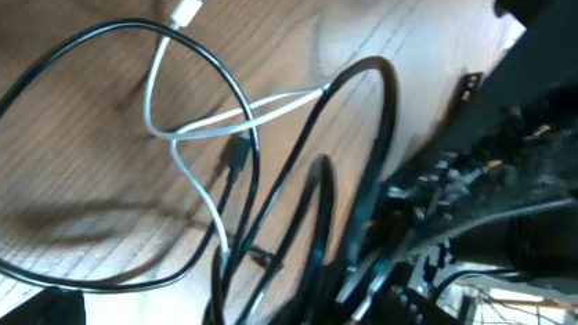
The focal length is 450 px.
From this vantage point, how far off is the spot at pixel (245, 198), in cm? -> 29.7 cm
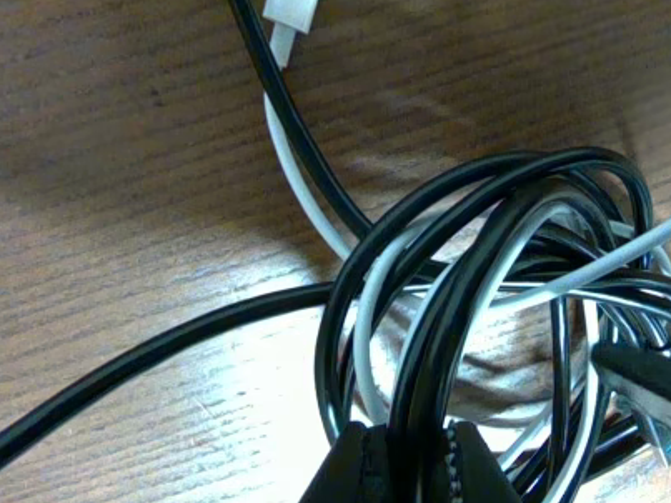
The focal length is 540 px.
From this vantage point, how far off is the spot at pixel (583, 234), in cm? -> 11.8 cm
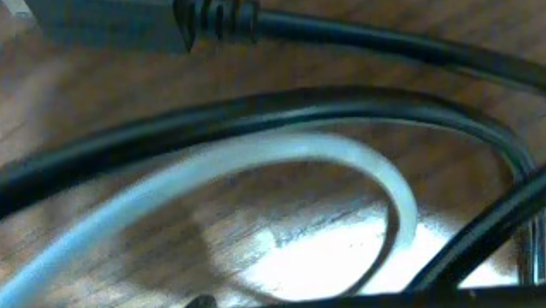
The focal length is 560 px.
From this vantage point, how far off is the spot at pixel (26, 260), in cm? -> 10.6 cm
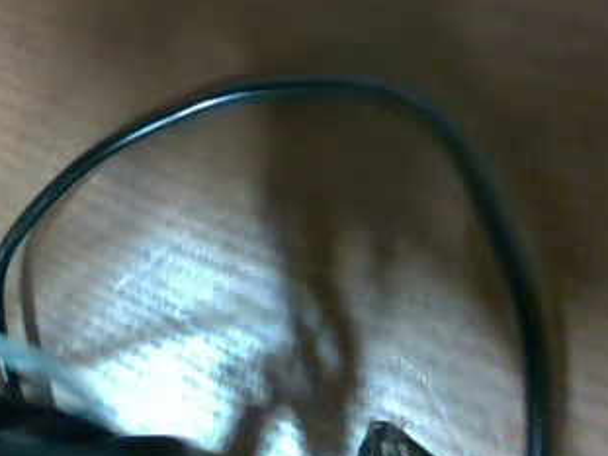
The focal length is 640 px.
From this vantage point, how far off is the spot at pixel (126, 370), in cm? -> 15.2 cm
